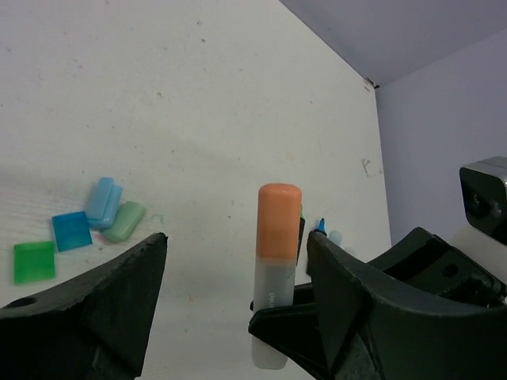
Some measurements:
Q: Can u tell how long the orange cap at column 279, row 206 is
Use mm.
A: 41 mm.
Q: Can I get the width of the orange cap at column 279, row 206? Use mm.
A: 22 mm.
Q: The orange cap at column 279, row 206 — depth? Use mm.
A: 162 mm.
